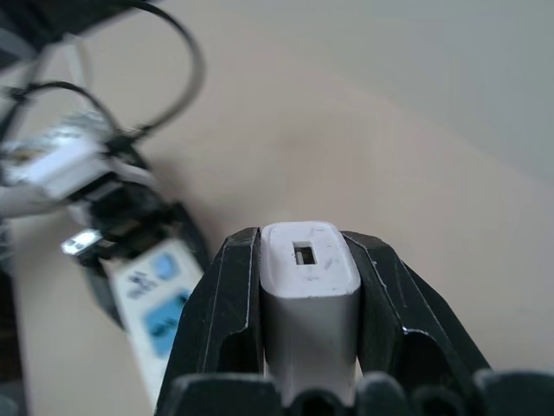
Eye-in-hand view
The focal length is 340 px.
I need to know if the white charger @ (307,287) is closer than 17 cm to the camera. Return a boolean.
True
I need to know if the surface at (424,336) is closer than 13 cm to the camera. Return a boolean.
True
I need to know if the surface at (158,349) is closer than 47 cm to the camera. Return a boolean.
True
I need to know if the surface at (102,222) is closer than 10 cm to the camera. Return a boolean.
False
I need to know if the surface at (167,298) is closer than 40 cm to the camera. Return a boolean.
True
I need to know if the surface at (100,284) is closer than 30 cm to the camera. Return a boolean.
True
